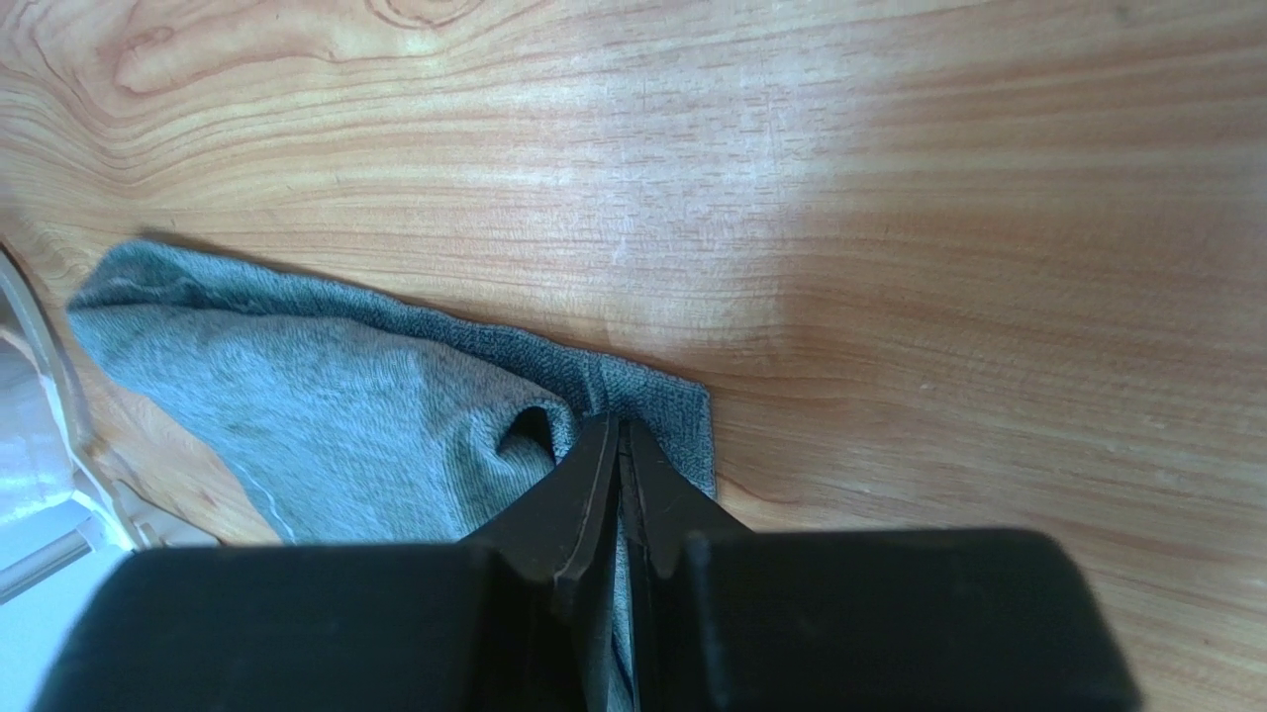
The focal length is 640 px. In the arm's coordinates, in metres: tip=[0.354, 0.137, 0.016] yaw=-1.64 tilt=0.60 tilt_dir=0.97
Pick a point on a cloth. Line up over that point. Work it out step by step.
Cloth: pixel (362, 401)
Where the gripper would land: (630, 418)
Gap right in the picture ≈ -0.077 m
Gap up in the picture ≈ -0.013 m (as if seen from straight overhead; perspective puts the point's pixel above the landing spot)
Picture right, in the arm's axes = (cos(yaw), sin(yaw)) = (cos(-1.64), sin(-1.64)) = (-0.069, -0.998)
Picture up, in the arm's axes = (-sin(yaw), cos(yaw)) = (0.998, -0.069)
Move = gap right × picture right + gap up × picture up = -0.077 × (-0.069, -0.998) + (-0.013) × (0.998, -0.069) = (-0.008, 0.078) m
Goal = tip + move = (0.354, 0.137) + (-0.008, 0.078) = (0.346, 0.215) m
Distance to move = √((-0.008)² + 0.078²) = 0.078 m
Lined up before moving (within 0.02 m)? 0.078 ≥ 0.02, so no
